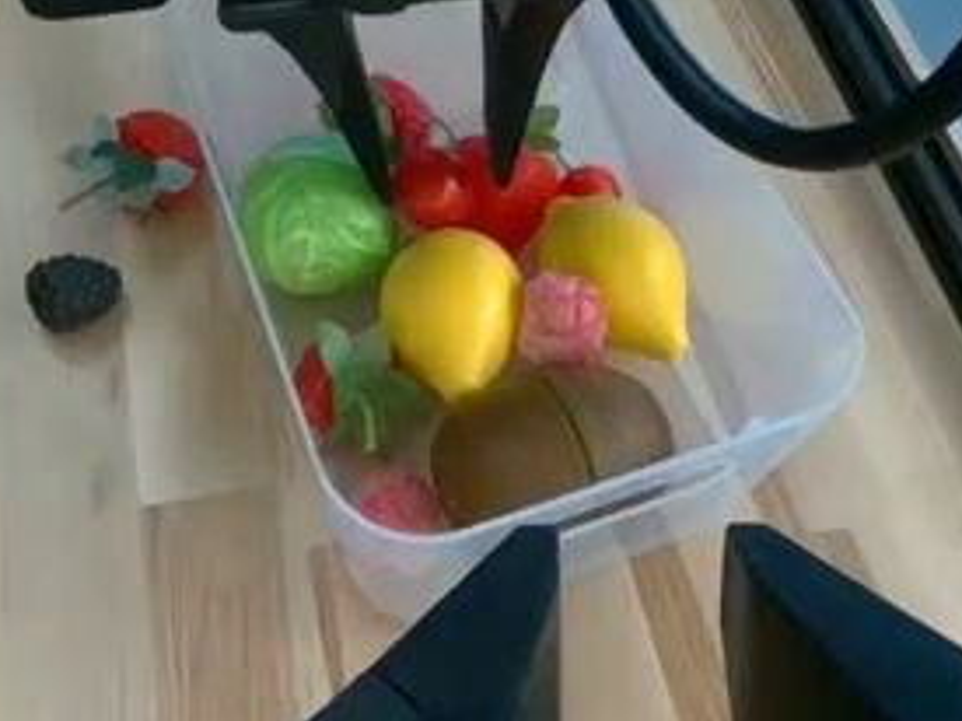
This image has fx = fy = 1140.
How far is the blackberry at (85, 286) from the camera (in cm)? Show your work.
Real size ≈ 2.8 cm
Edges: (28, 306), (121, 275)
Apparent size = √((121 − 28)² + (306 − 275)²) = 98 px
Distance from the camera = focal length × real size / apparent size = 1140 × 2.8 / 98 = 32.6 cm
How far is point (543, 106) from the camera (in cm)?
39.3
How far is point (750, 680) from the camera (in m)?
0.09
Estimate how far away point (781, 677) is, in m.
0.09
